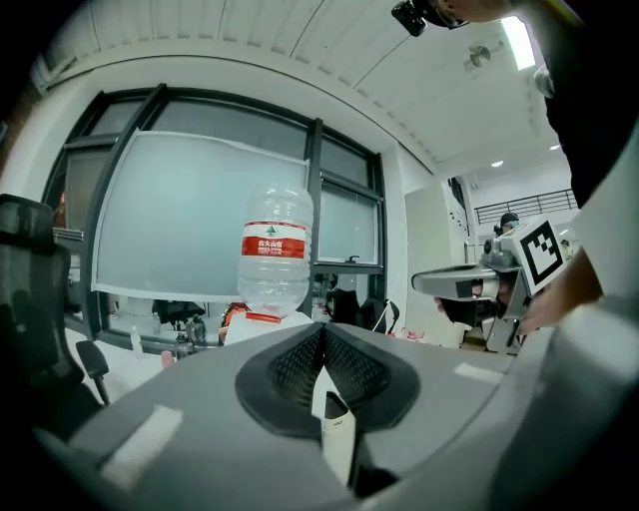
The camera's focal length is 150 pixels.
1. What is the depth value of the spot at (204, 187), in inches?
Approximately 32.1 in
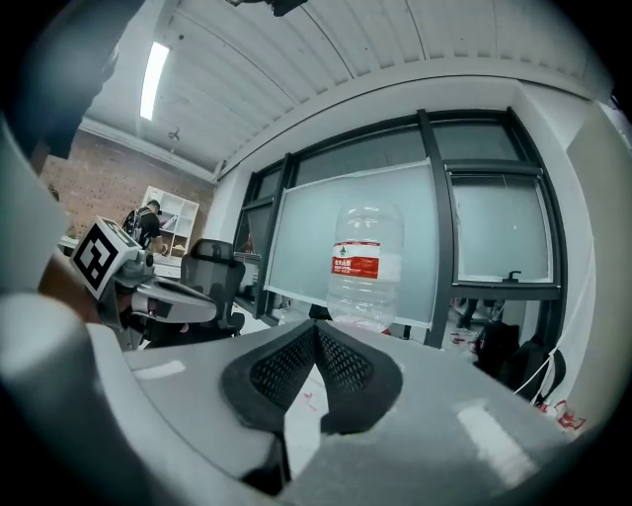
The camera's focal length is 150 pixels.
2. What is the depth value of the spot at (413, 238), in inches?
Approximately 35.2 in
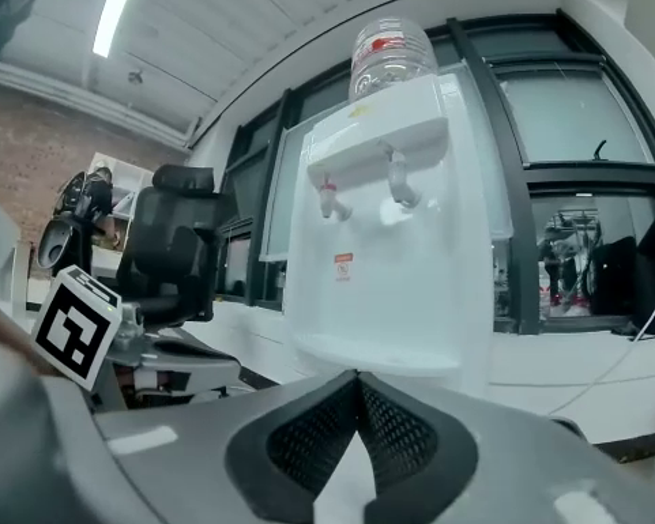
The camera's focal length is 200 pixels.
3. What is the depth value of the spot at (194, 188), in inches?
Approximately 39.3 in
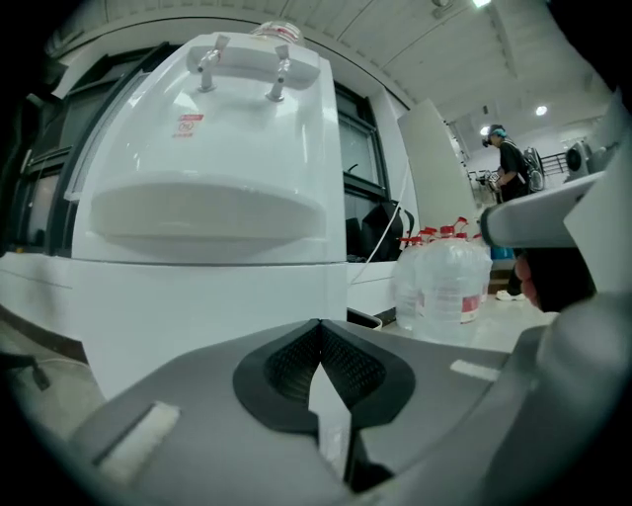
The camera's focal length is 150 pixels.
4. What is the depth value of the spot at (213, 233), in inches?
Approximately 3.7 in
